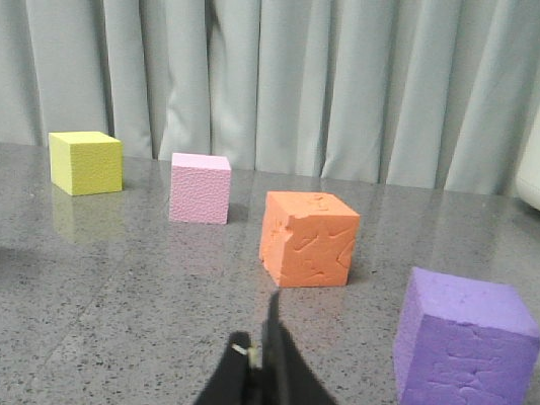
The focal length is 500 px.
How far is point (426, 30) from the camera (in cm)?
68.2
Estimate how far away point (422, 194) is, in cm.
72.5
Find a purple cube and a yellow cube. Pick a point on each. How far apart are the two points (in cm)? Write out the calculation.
Purple cube: pixel (467, 343), depth: about 25.2 cm
Yellow cube: pixel (84, 157), depth: about 55.4 cm
Gap across the image: about 32.4 cm
Depth gap = 55.4 - 25.2 = 30.2 cm
Straight-line distance = sqrt(gap across the image^2 + depth gap^2) = sqrt(32.4^2 + 30.2^2) = 44.3 cm
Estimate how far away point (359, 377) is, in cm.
29.6
